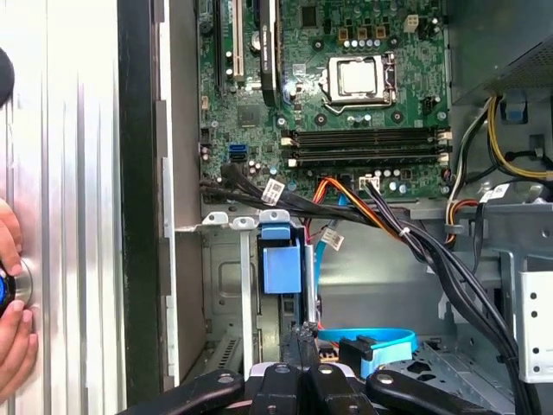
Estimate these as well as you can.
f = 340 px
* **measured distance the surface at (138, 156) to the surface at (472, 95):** 303 millimeters.
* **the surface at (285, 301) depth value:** 202 millimeters.
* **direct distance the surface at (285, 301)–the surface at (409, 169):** 200 millimeters.
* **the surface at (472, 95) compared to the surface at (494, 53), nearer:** The surface at (494, 53).
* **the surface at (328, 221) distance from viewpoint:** 299 millimeters.
